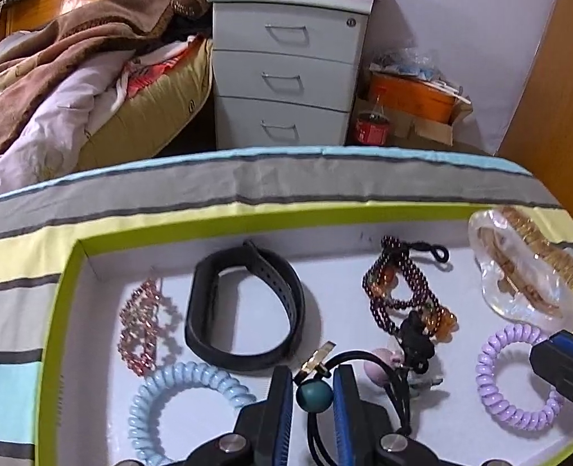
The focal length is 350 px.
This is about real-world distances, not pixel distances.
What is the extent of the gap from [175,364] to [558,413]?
189 millimetres

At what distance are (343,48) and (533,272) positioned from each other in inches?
30.20

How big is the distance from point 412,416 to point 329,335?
2.18 inches

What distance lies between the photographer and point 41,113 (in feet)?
1.456

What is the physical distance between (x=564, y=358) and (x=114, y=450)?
20.1 centimetres

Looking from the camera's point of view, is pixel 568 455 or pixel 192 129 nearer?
pixel 568 455

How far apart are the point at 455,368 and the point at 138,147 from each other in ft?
2.404

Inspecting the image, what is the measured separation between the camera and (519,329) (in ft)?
0.475

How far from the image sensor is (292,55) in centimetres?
79.8

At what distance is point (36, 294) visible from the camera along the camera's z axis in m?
0.166

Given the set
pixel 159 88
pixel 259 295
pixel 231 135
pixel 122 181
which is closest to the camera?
pixel 259 295

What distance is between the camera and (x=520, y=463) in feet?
0.357

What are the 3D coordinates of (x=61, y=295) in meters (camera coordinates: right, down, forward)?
(-0.103, 0.024, 0.132)

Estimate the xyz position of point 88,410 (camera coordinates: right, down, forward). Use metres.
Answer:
(-0.090, 0.073, 0.119)

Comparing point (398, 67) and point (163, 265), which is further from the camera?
point (398, 67)

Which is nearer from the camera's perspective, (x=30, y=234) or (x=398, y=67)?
(x=30, y=234)

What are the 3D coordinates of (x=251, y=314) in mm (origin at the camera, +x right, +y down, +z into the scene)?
(-18, 39, 165)

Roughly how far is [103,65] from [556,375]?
83.7cm

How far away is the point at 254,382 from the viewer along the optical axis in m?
0.140

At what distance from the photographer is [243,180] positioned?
0.244 metres

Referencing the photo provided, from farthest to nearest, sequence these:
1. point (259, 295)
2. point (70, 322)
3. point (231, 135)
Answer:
point (231, 135), point (259, 295), point (70, 322)

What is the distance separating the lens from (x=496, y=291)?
176 millimetres

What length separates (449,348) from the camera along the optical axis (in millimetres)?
157
